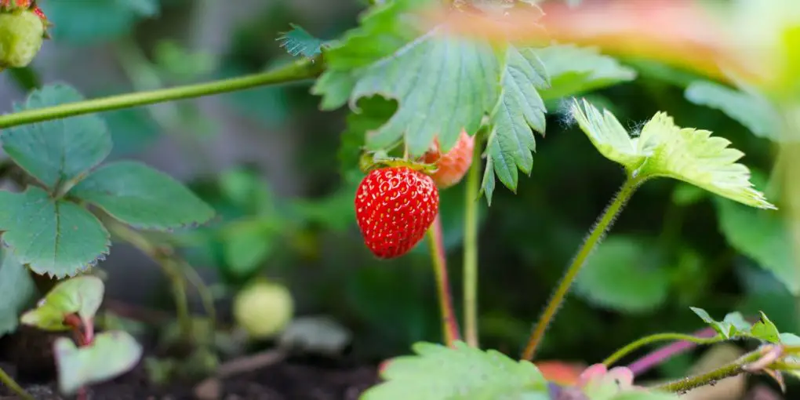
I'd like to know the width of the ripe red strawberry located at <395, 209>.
1.5 cm.
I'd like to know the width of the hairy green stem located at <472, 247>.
0.3 cm.
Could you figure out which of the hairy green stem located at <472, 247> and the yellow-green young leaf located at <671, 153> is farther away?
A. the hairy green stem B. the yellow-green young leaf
A
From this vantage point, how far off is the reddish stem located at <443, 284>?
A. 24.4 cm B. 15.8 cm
A
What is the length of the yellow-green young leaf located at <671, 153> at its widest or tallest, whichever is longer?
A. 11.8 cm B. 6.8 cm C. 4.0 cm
C
